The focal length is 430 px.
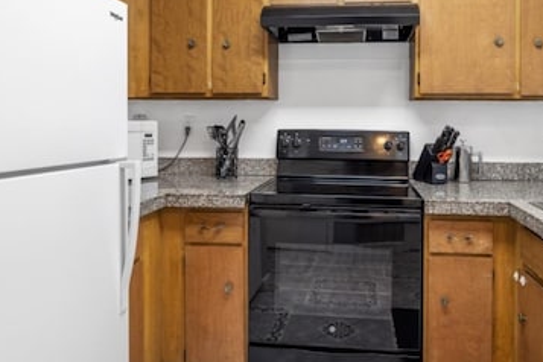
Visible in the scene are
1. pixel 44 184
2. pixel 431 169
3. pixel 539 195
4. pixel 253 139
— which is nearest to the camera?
pixel 44 184

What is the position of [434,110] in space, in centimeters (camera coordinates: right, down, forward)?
(92, -40, 230)

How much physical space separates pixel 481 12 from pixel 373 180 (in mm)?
1014

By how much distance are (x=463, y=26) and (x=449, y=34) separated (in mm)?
76

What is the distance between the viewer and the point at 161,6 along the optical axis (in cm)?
230

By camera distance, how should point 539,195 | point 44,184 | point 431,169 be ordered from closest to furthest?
point 44,184 < point 539,195 < point 431,169

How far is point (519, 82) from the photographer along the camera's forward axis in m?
1.95

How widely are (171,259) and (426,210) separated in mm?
1166

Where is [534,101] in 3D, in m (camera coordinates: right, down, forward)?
(1.41, -0.42, 2.11)

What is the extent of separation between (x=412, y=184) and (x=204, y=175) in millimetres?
1195

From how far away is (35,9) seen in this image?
92cm

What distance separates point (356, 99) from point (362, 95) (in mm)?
43

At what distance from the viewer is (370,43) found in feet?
7.62

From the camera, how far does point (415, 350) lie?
73.3 inches

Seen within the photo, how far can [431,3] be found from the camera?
6.48ft

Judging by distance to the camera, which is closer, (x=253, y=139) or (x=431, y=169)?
(x=431, y=169)

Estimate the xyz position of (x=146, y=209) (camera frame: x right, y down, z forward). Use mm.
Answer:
(-489, 104, 1871)

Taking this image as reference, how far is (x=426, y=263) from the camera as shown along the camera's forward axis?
6.02 ft

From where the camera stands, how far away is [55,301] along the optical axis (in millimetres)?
1036

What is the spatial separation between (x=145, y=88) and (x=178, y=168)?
0.53 metres

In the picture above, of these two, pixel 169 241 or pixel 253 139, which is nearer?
pixel 169 241

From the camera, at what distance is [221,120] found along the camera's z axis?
2.59 m

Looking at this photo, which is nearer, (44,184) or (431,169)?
(44,184)
